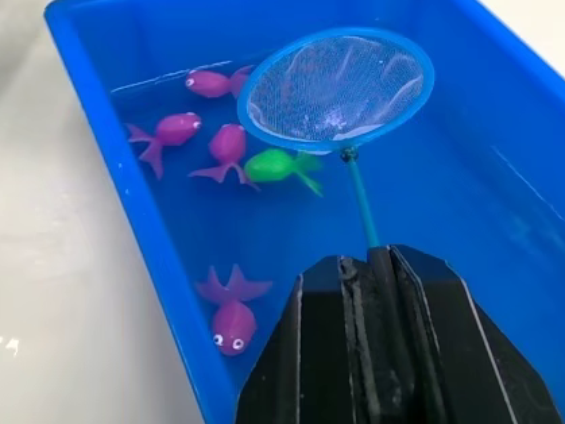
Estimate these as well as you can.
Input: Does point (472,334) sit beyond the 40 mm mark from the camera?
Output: Yes
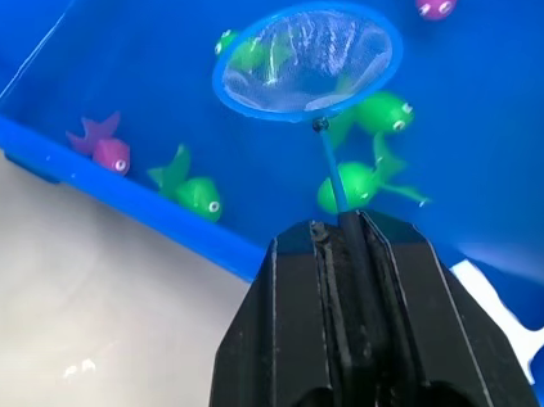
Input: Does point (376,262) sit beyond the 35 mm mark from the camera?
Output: Yes
